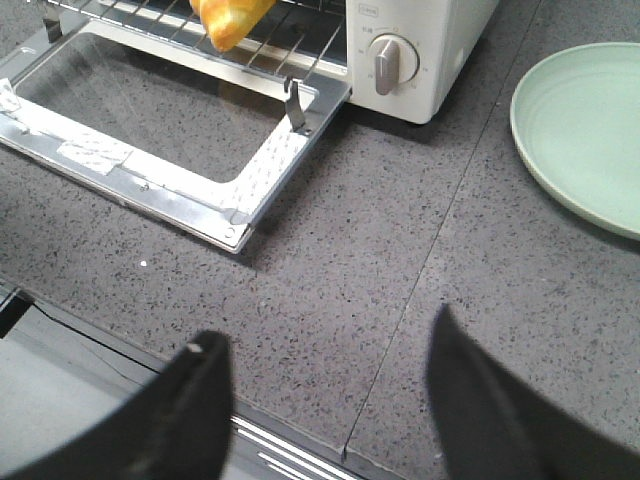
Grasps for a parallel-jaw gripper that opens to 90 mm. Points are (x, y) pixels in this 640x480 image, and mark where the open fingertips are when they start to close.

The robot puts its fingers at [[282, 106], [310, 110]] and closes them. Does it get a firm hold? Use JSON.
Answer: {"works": true}

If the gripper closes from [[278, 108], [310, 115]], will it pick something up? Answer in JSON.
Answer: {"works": true}

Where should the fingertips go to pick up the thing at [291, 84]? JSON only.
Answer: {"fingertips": [[274, 111], [313, 117]]}

